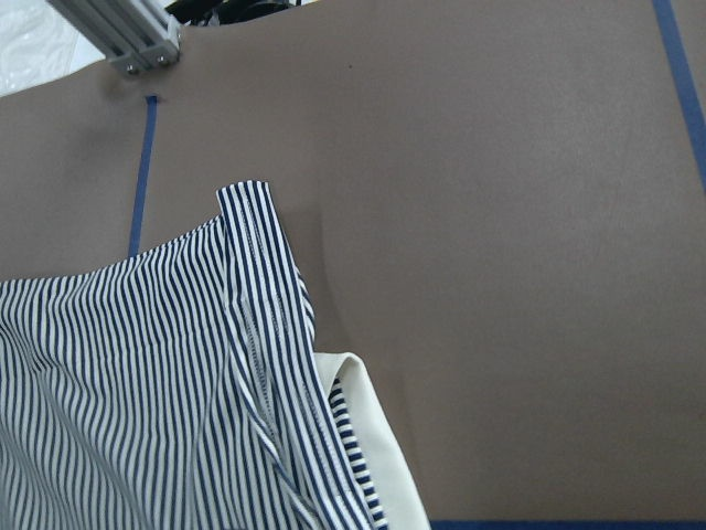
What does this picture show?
A navy-and-white striped piece of fabric, with some plain cream cloth at its edge, lies on a brown surface marked with blue lines.
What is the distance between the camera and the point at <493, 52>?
361 millimeters
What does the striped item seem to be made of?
Woven fabric
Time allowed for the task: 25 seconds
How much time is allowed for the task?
25 seconds
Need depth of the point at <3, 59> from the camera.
759 millimeters
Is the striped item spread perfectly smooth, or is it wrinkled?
It is wrinkled, with ripples and folds in it.
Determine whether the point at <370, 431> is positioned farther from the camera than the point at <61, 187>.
no
